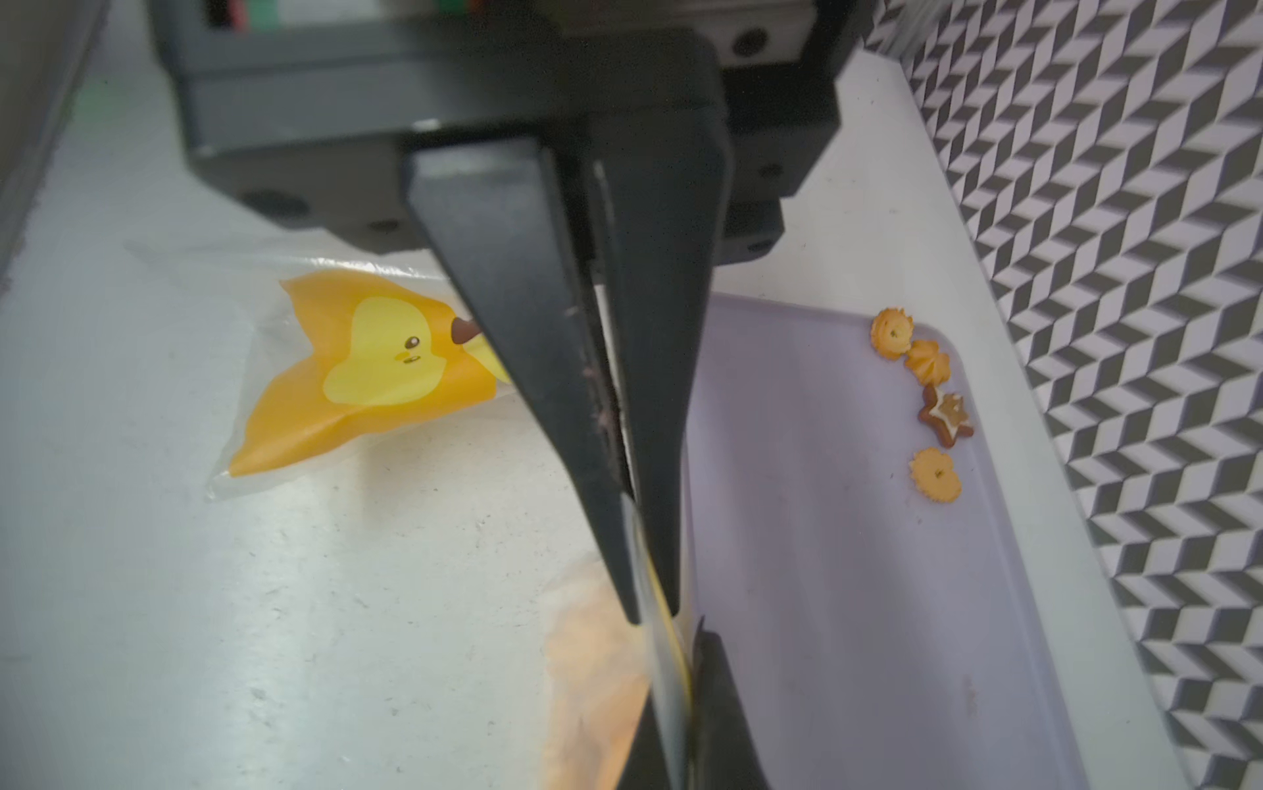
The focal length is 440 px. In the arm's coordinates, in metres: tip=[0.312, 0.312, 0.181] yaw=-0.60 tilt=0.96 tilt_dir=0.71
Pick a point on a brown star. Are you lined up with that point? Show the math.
Brown star: at (947, 415)
Spot straight below the gripper: (653, 658)
Error right in the picture: about 0.325 m
Error up in the picture: about 0.168 m
Picture right, in the arm's axes = (cos(yaw), sin(yaw)) = (cos(-0.60), sin(-0.60)) = (0.825, -0.565)
Picture up, in the arm's axes = (-sin(yaw), cos(yaw)) = (0.565, 0.825)
Move = error right * picture right + error up * picture up = 0.325 * (0.825, -0.565) + 0.168 * (0.565, 0.825) = (0.363, -0.045) m
New position = tip + move = (0.312, 0.312) + (0.363, -0.045) = (0.675, 0.267) m
Length of the move = sqrt(0.363^2 + (-0.045)^2) = 0.366 m
Lined up (within 0.02 m)? 0.366 >= 0.02, so no
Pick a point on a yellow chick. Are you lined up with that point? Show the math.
Yellow chick: at (368, 369)
Spot straight below the gripper: (653, 658)
Error right in the picture: about -0.101 m
Error up in the picture: about 0.108 m
Picture right, in the arm's axes = (cos(yaw), sin(yaw)) = (cos(-0.60), sin(-0.60)) = (0.825, -0.565)
Picture up, in the arm's axes = (-sin(yaw), cos(yaw)) = (0.565, 0.825)
Move = error right * picture right + error up * picture up = -0.101 * (0.825, -0.565) + 0.108 * (0.565, 0.825) = (-0.022, 0.146) m
New position = tip + move = (0.312, 0.312) + (-0.022, 0.146) = (0.290, 0.458) m
Length of the move = sqrt((-0.022)^2 + 0.146^2) = 0.148 m
Lined up (within 0.02 m)? 0.148 >= 0.02, so no
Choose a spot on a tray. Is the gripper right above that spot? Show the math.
Tray: at (853, 615)
Spot straight below the gripper: (653, 658)
Error right in the picture: about 0.205 m
Error up in the picture: about 0.017 m
Picture right, in the arm's axes = (cos(yaw), sin(yaw)) = (cos(-0.60), sin(-0.60)) = (0.825, -0.565)
Picture up, in the arm's axes = (-sin(yaw), cos(yaw)) = (0.565, 0.825)
Move = error right * picture right + error up * picture up = 0.205 * (0.825, -0.565) + 0.017 * (0.565, 0.825) = (0.179, -0.102) m
New position = tip + move = (0.312, 0.312) + (0.179, -0.102) = (0.491, 0.210) m
Length of the move = sqrt(0.179^2 + (-0.102)^2) = 0.206 m
Lined up (within 0.02 m)? 0.206 >= 0.02, so no
